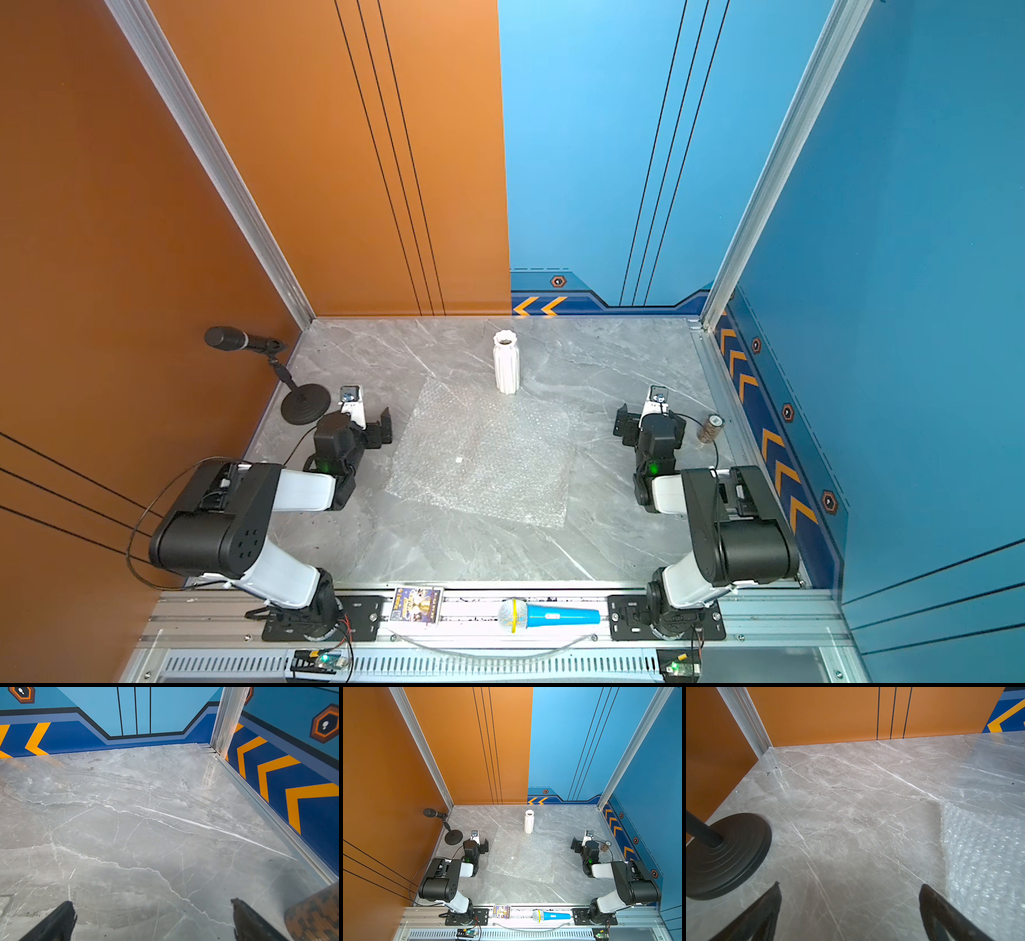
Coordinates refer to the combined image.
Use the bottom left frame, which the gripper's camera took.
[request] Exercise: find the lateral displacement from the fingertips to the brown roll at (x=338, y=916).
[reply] right 13 cm
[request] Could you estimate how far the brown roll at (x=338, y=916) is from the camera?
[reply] 11 cm
